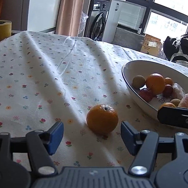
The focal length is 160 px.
**How wide is the round orange tangerine at x=102, y=119 from the gripper's point of view?**
The width of the round orange tangerine at x=102, y=119 is 3.8 centimeters.

**Is the round orange tangerine at x=102, y=119 or the floral-clothed desk at x=20, y=76 the nearer one?**
Depth-wise, of the round orange tangerine at x=102, y=119 and the floral-clothed desk at x=20, y=76, the nearer is the round orange tangerine.

**What's the length of the vector from the floral-clothed desk at x=20, y=76 to the round orange tangerine at x=102, y=119?**
From the floral-clothed desk at x=20, y=76 to the round orange tangerine at x=102, y=119 it is 16.7 centimeters.

